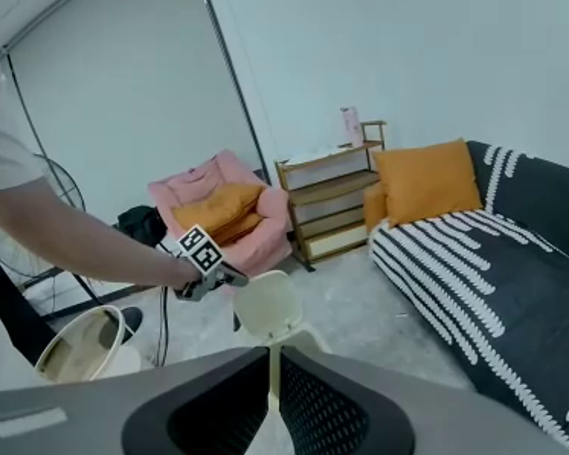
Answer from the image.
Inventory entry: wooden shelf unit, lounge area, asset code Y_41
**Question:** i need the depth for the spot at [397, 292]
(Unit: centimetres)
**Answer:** 116

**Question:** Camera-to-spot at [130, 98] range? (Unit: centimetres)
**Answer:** 139

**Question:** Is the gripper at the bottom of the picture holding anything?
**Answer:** It doesn't appear to be

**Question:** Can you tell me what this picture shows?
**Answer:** It shows a living area with a pink armchair, a wooden shelf and a sofa with a dark, white-patterned cover, while a person's arm reaches in from the left above a pale bin-like container.

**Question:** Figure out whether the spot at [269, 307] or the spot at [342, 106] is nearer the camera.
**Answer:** spot at [269, 307]

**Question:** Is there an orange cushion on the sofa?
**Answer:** Yes, there is

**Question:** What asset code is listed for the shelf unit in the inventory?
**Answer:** The listed asset code is Y_41.

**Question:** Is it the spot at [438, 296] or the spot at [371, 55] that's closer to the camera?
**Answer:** spot at [438, 296]

